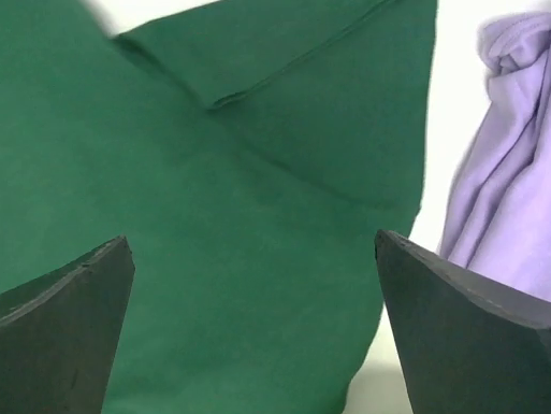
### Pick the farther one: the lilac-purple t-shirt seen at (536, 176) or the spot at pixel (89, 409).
The lilac-purple t-shirt seen at (536, 176).

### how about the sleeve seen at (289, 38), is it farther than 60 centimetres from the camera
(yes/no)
No.

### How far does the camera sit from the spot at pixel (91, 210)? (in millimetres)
268 millimetres.

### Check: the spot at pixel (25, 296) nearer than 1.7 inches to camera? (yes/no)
No.

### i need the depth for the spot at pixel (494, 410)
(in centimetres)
7.9 centimetres.

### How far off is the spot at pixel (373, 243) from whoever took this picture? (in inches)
11.0 inches.

